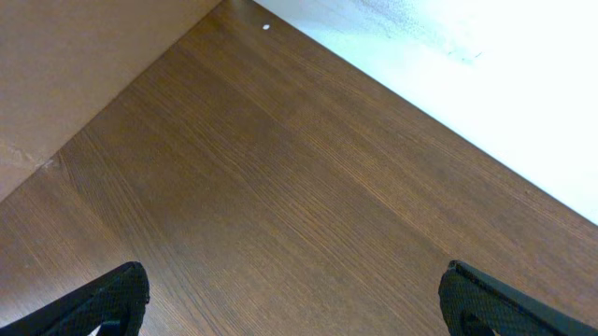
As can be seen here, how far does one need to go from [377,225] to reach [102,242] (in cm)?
38.7

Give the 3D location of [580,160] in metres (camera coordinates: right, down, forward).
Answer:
(0.303, -0.010, 0.325)

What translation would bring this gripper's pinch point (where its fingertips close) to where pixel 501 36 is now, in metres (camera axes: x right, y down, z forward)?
(0.188, -0.157, 0.184)

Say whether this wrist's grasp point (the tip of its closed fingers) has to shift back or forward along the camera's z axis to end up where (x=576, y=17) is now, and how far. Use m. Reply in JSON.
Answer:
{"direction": "forward", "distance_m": 0.132}

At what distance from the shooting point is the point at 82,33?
399 millimetres

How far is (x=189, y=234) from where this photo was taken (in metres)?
0.421

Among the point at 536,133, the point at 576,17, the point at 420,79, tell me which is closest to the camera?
the point at 576,17

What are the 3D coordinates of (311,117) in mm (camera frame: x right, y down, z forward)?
(17, -79, 463)

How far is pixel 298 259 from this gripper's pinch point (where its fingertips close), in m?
0.317

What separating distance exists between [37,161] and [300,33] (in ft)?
1.525

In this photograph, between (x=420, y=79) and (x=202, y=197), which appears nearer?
(x=420, y=79)

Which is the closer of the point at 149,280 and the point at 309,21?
the point at 149,280

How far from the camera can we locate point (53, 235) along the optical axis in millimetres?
436

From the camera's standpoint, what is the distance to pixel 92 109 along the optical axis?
482mm

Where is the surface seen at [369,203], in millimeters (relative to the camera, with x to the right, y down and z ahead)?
(95, 47, 416)

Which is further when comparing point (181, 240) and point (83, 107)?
point (83, 107)

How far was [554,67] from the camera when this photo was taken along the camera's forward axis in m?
0.267

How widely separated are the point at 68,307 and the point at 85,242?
0.453 meters

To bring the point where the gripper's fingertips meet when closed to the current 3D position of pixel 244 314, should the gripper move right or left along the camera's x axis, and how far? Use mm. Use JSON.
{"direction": "left", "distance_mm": 70}

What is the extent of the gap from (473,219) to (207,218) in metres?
0.360

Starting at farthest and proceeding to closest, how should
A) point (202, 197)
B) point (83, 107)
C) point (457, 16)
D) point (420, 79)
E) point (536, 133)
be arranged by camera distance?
point (83, 107)
point (202, 197)
point (420, 79)
point (536, 133)
point (457, 16)

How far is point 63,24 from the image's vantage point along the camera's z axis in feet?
1.233

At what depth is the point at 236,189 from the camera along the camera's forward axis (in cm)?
43.7

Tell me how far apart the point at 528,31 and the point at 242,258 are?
15.43 inches

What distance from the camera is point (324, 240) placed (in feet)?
1.331

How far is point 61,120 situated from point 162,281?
289 mm

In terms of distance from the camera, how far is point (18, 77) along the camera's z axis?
0.374m
